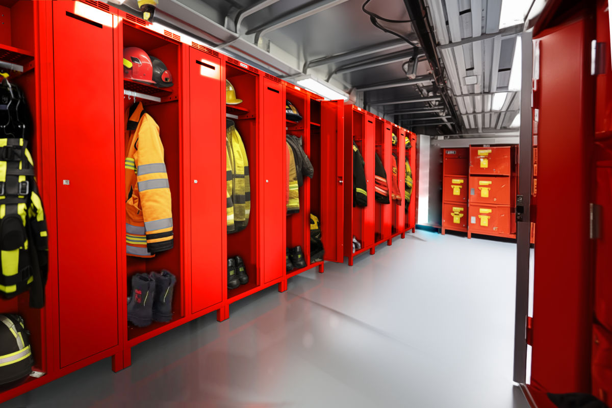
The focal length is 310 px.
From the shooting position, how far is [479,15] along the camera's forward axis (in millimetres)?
2689

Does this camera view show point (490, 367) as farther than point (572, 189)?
Yes

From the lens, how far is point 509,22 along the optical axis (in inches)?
114

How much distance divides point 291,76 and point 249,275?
3022 mm

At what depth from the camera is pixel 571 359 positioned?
4.60ft

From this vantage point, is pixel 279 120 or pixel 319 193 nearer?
pixel 279 120

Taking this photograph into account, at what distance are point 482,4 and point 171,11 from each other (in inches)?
112

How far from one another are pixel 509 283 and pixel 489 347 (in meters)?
1.94

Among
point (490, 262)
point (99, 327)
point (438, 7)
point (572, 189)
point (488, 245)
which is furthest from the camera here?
point (488, 245)

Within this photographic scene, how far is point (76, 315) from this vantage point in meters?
1.87

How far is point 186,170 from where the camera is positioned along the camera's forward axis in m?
2.46

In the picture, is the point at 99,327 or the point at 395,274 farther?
the point at 395,274

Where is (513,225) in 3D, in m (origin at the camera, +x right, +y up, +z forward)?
(4.35, -0.44, 6.55)

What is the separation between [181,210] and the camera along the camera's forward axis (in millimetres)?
2449

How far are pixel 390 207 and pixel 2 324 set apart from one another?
5.41m

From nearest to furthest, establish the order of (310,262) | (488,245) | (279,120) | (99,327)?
1. (99,327)
2. (279,120)
3. (310,262)
4. (488,245)

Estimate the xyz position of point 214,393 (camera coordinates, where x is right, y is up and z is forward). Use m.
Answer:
(-0.56, -1.16, 1.91)

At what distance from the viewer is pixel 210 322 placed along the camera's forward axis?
2838 mm

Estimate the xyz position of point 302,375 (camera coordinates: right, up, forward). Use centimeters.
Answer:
(-2, -115, 209)

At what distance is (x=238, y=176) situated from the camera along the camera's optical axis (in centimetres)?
305

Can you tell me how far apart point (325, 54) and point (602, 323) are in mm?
4652

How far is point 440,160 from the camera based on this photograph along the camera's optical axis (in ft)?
25.8

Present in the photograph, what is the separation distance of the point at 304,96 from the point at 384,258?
2902 millimetres
